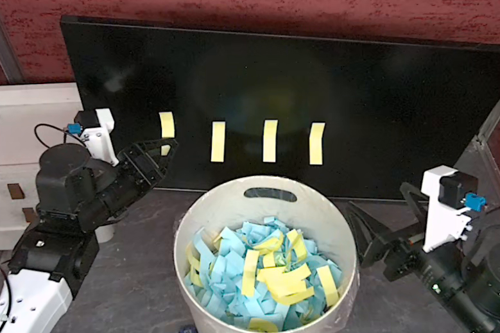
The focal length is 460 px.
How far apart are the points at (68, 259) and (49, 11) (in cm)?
69.2
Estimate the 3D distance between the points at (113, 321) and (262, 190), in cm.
40.4
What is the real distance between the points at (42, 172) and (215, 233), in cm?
35.0
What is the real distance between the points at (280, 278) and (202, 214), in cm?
15.4
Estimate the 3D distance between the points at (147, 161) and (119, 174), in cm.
4.2
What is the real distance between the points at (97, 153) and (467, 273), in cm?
49.4
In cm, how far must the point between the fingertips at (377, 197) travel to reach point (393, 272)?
10.8
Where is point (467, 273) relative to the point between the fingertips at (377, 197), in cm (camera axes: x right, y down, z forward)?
6.7, 7.7, -10.4
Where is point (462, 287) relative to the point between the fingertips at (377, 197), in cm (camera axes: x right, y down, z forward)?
5.9, 9.1, -10.9
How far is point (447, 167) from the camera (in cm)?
51.4
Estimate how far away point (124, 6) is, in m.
0.99
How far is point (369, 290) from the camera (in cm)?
94.5
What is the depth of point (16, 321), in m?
0.47
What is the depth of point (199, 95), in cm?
92.2
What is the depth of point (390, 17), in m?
1.02
